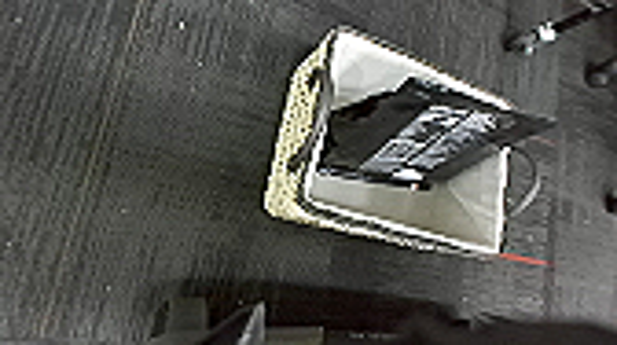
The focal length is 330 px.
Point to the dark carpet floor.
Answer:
(119, 166)

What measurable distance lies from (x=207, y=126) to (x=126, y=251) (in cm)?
23.7

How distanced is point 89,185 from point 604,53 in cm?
143.5

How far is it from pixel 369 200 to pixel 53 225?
20.68 inches

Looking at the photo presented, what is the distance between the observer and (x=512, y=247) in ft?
2.694

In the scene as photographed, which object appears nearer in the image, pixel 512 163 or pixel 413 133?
pixel 413 133

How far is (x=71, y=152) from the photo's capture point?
0.488 meters

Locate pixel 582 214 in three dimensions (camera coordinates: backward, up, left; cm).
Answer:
(-93.2, -9.5, -79.2)

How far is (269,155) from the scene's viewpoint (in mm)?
604

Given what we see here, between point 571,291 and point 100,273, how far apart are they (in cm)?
111.7

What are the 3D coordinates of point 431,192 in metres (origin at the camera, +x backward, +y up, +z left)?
(-0.703, -0.024, -0.272)

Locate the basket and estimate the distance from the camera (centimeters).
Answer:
[291, 174], 48.6 centimeters

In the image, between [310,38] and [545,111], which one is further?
[545,111]

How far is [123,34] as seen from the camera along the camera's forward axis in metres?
0.527

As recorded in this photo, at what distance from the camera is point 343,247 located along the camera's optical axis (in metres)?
0.648

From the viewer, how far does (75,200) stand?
48.5 centimetres

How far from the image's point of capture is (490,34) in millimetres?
849

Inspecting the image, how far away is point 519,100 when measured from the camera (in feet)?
2.872

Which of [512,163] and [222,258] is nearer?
[222,258]
